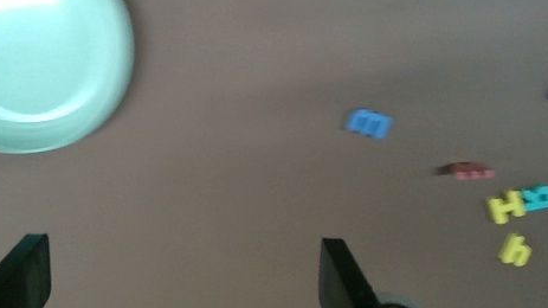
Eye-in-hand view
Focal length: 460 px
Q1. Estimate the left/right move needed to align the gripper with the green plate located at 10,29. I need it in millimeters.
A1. 176 mm left

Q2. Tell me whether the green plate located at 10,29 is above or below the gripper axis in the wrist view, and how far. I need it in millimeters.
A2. 92 mm up

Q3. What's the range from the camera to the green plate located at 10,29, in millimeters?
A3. 416 mm

